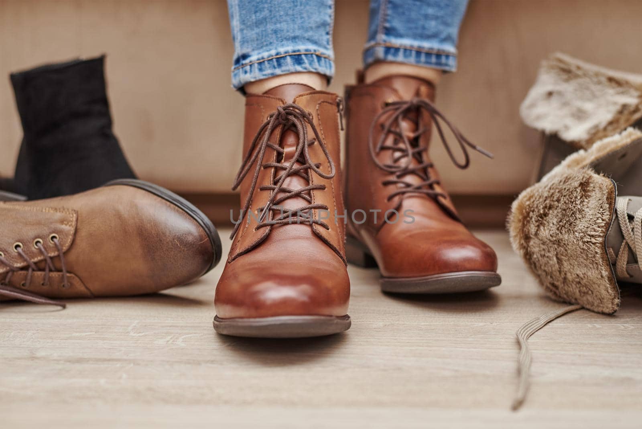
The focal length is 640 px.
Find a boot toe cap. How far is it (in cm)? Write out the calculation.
Location: (281, 291)
Edge pixels: (216, 293), (349, 291)
Size in pixels = sqrt((349 - 216)**2 + (293 - 291)**2) = 133 px
True size ~ 8.7 cm
Depth = focal length * true size / size in pixels = 640 * 8.7 / 133 = 41.9 cm
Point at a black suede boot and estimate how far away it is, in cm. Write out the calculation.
Location: (66, 130)
Edge pixels: (62, 64), (70, 193)
Size in pixels = sqrt((70 - 62)**2 + (193 - 64)**2) = 129 px
True size ~ 14.4 cm
Depth = focal length * true size / size in pixels = 640 * 14.4 / 129 = 71.4 cm
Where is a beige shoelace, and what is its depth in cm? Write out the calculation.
Location: (526, 349)
Edge pixels: (512, 408), (556, 309)
Size in pixels = sqrt((556 - 512)**2 + (408 - 309)**2) = 108 px
True size ~ 7.2 cm
Depth = focal length * true size / size in pixels = 640 * 7.2 / 108 = 42.7 cm
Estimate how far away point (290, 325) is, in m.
0.400
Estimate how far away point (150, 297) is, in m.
0.556
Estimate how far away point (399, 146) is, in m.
0.604
